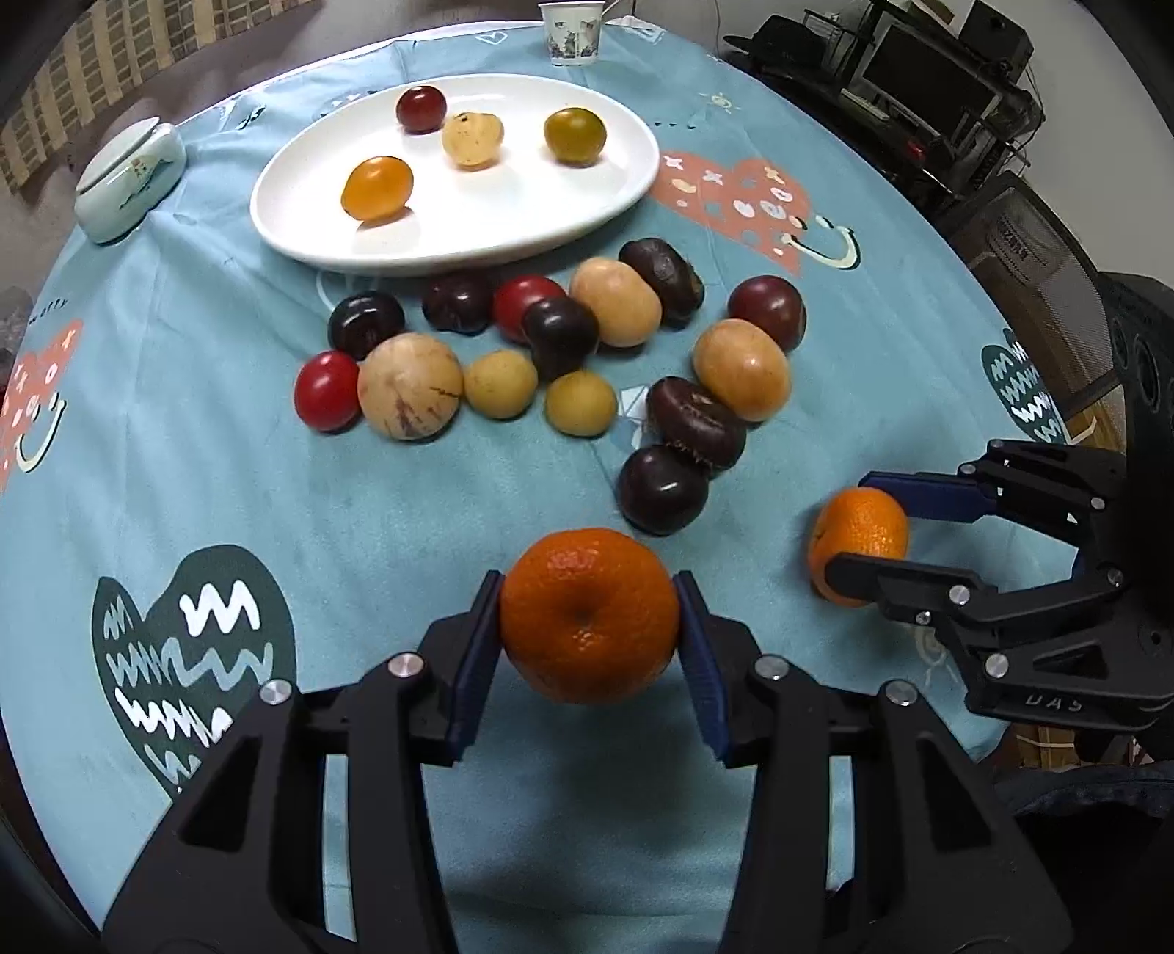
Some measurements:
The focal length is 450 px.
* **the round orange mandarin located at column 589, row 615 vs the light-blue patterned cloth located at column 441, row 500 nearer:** round orange mandarin
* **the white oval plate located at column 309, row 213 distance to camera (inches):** 8
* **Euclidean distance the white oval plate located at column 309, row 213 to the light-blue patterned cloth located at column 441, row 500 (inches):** 8
